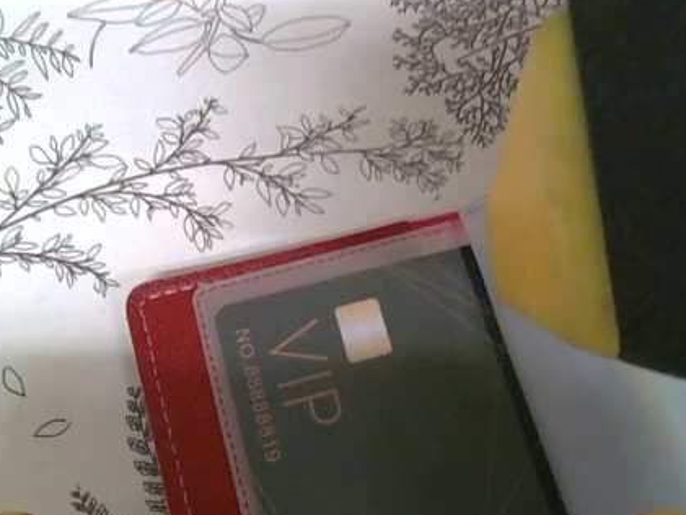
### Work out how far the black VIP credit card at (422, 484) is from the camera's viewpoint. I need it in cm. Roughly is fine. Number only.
12

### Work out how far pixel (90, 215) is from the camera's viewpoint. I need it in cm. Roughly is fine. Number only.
13

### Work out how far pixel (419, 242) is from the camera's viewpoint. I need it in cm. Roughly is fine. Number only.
13

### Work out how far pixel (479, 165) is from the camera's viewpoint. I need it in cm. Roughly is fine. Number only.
14

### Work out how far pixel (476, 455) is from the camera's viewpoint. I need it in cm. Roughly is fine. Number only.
12

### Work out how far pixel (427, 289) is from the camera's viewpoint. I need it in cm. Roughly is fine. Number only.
13

